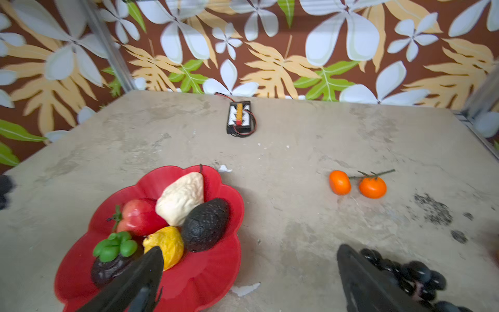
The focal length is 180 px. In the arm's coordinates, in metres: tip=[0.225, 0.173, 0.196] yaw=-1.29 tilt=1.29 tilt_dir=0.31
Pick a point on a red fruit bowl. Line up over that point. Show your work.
Red fruit bowl: pixel (196, 283)
Where the gripper would land: below the image
Error right in the image ≈ -0.090 m
Error up in the image ≈ 0.032 m
Image right, in the arm's axes = (cos(yaw), sin(yaw)) = (cos(-1.29), sin(-1.29)) = (0.277, -0.961)
Image up, in the arm's axes = (-sin(yaw), cos(yaw)) = (0.961, 0.277)
Move = error right * image right + error up * image up = -0.090 * (0.277, -0.961) + 0.032 * (0.961, 0.277) = (0.006, 0.095) m
Goal = tip + move = (0.225, 0.173) + (0.006, 0.095) = (0.231, 0.268) m
Length of the move = sqrt(0.006^2 + 0.095^2) = 0.095 m
Lined up to begin with (within 0.02 m)? 0.095 >= 0.02, so no
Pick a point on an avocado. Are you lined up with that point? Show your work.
Avocado: pixel (203, 229)
Where the gripper would land: below the image
Error right in the image ≈ -0.076 m
Error up in the image ≈ 0.082 m
Image right, in the arm's axes = (cos(yaw), sin(yaw)) = (cos(-1.29), sin(-1.29)) = (0.277, -0.961)
Image up, in the arm's axes = (-sin(yaw), cos(yaw)) = (0.961, 0.277)
Move = error right * image right + error up * image up = -0.076 * (0.277, -0.961) + 0.082 * (0.961, 0.277) = (0.058, 0.096) m
Goal = tip + move = (0.225, 0.173) + (0.058, 0.096) = (0.283, 0.269) m
Length of the move = sqrt(0.058^2 + 0.096^2) = 0.112 m
Lined up (within 0.02 m)? 0.112 >= 0.02, so no
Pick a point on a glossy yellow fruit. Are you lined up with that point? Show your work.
Glossy yellow fruit: pixel (167, 238)
Where the gripper would land: below the image
Error right in the image ≈ -0.130 m
Error up in the image ≈ 0.075 m
Image right, in the arm's axes = (cos(yaw), sin(yaw)) = (cos(-1.29), sin(-1.29)) = (0.277, -0.961)
Image up, in the arm's axes = (-sin(yaw), cos(yaw)) = (0.961, 0.277)
Move = error right * image right + error up * image up = -0.130 * (0.277, -0.961) + 0.075 * (0.961, 0.277) = (0.036, 0.146) m
Goal = tip + move = (0.225, 0.173) + (0.036, 0.146) = (0.261, 0.319) m
Length of the move = sqrt(0.036^2 + 0.146^2) = 0.150 m
Lined up (within 0.02 m)? 0.150 >= 0.02, so no
